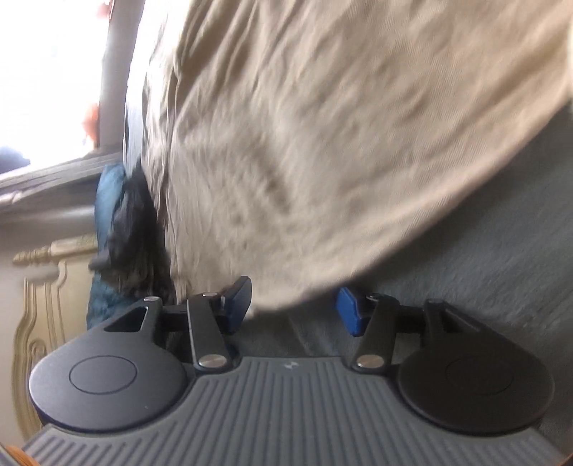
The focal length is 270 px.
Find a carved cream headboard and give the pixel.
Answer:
(43,305)

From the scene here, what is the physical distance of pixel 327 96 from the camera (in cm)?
12.2

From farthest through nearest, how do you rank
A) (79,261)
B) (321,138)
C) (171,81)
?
(79,261) > (171,81) > (321,138)

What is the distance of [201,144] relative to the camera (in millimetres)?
223

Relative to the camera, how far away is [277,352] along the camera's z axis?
22.0cm

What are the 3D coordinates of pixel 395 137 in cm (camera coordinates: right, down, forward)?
(4.3, -3.6, 10.2)

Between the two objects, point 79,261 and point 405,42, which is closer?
point 405,42

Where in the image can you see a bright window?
(47, 72)

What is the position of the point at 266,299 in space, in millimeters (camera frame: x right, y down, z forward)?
(-19, 58, 198)

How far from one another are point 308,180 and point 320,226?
26 mm

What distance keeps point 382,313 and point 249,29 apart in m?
0.19

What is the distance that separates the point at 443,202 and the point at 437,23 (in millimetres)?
74

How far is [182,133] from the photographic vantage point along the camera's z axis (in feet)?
0.80

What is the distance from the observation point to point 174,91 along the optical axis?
24.3 centimetres

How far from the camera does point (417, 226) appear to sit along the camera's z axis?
3.97 inches

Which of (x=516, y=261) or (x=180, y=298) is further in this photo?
(x=180, y=298)

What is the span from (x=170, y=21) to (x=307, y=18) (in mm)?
322

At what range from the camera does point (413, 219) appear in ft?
0.33

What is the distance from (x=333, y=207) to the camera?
0.14 meters
